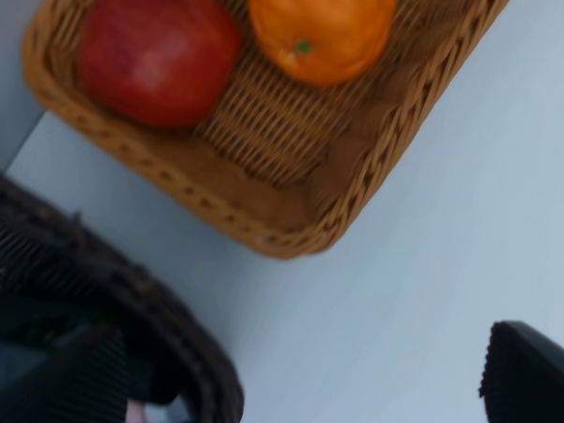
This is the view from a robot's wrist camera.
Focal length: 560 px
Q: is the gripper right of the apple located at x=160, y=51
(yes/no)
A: yes
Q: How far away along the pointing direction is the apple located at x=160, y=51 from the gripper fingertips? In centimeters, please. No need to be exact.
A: 17cm
